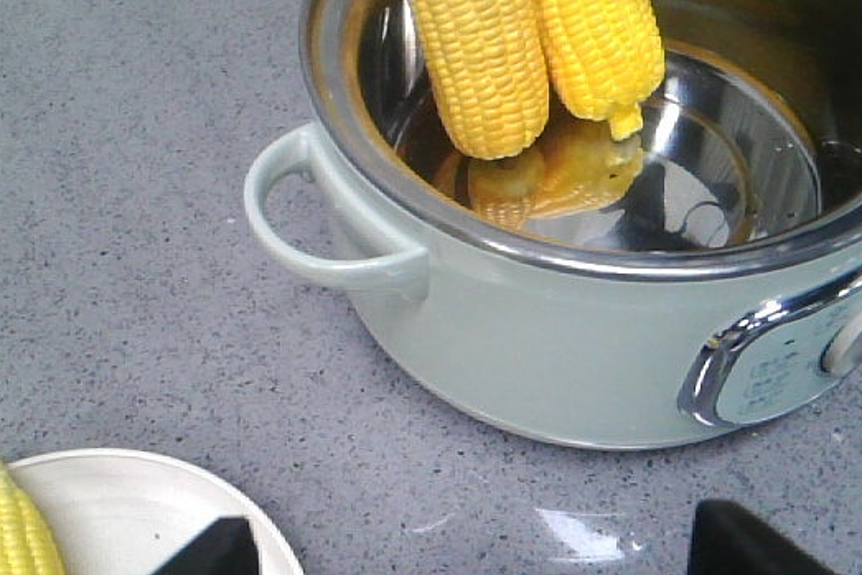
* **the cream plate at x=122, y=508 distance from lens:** 33.1cm
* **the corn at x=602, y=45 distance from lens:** 33.3cm
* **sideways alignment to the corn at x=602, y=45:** right: 5.7cm
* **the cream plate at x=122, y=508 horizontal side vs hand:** left
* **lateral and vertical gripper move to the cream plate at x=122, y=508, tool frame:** left: 13.8cm, down: 10.6cm
